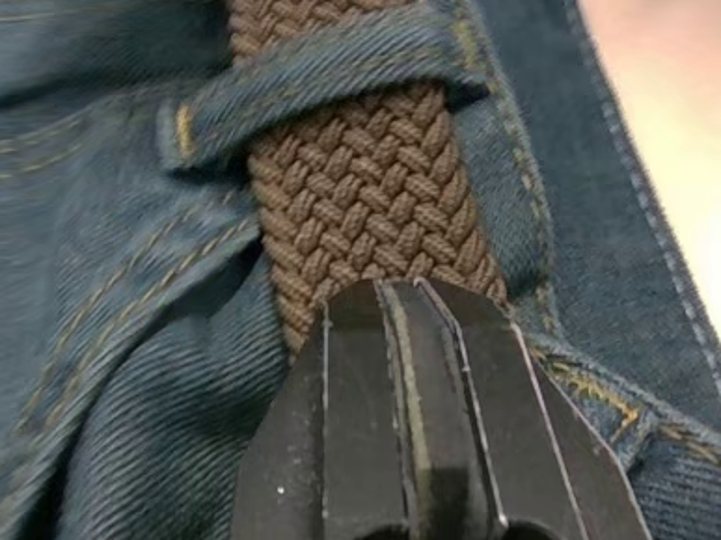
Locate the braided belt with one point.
x=354, y=164
